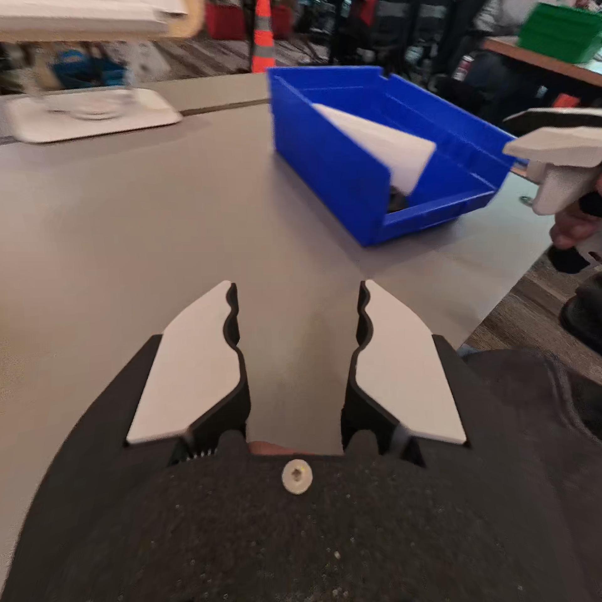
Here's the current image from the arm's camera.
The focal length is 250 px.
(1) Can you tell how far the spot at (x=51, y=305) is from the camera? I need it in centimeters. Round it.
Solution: 22 cm
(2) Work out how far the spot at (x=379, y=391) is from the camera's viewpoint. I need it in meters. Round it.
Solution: 0.07 m
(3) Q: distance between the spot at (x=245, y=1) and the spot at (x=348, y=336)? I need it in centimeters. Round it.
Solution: 482 cm
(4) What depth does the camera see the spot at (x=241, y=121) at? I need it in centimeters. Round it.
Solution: 48 cm
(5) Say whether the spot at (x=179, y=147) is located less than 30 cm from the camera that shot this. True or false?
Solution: false
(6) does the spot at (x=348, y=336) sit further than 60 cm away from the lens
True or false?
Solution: false
